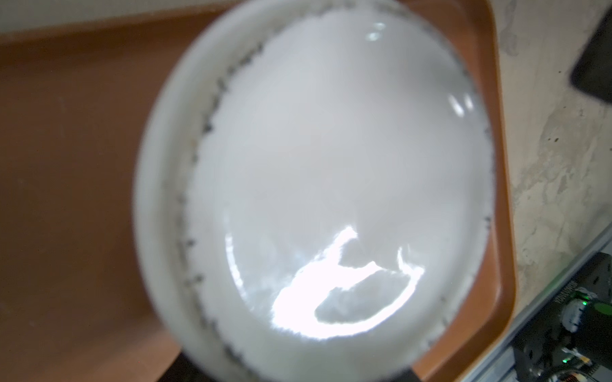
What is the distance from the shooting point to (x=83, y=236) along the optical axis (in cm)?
9.1

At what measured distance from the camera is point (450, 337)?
0.201 m

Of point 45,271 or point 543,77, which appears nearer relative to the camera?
point 45,271

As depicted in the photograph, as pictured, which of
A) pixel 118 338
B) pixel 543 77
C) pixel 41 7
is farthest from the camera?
pixel 543 77

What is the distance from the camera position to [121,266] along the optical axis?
3.87 inches

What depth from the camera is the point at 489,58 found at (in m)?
0.166

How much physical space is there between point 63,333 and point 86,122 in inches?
3.24

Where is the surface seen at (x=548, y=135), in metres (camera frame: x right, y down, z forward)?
(0.240, -0.052, 0.233)

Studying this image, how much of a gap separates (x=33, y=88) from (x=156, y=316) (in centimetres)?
10.0

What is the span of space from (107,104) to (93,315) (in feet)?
0.276

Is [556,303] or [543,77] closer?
[543,77]

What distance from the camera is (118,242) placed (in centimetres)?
9.7

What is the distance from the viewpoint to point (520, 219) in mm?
231

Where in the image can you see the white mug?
(337, 180)

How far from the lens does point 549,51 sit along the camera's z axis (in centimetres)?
21.6

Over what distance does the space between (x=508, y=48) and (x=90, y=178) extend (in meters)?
0.296

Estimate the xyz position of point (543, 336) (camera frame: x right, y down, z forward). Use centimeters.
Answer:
(25.2, 14.4, 26.0)

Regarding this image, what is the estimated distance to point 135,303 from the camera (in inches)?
4.03
